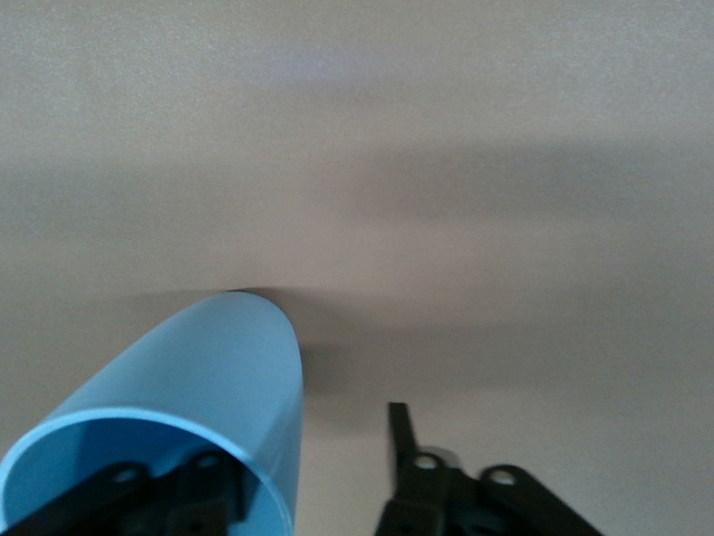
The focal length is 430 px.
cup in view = YES
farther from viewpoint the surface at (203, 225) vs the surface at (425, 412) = surface at (425, 412)
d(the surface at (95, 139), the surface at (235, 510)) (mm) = 155
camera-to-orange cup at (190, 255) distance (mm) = not in frame
